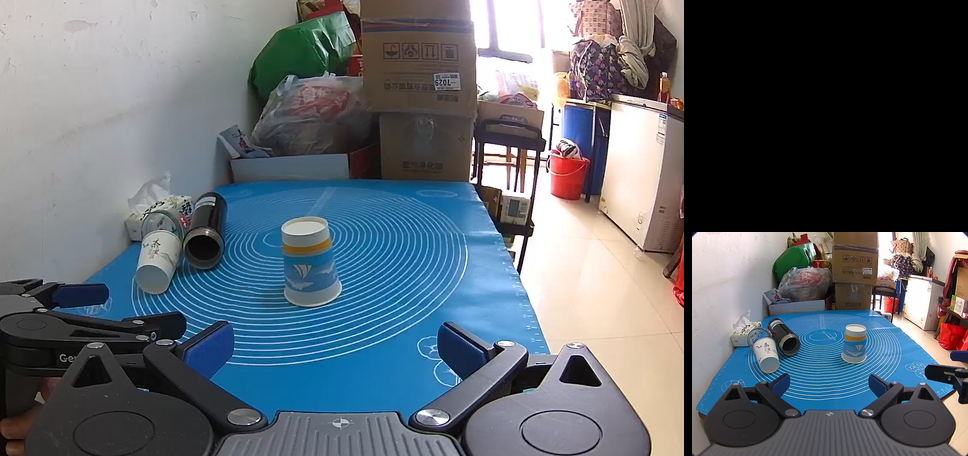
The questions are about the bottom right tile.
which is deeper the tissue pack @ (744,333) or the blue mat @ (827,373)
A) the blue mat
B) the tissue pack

B) the tissue pack

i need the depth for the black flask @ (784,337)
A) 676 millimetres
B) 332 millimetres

B) 332 millimetres

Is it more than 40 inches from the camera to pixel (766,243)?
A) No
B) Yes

A) No

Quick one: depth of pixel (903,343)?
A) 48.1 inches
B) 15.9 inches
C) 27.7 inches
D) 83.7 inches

B) 15.9 inches

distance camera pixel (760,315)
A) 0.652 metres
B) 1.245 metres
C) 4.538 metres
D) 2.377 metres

A) 0.652 metres

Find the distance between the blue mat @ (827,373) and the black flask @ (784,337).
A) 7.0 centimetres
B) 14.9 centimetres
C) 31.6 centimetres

B) 14.9 centimetres

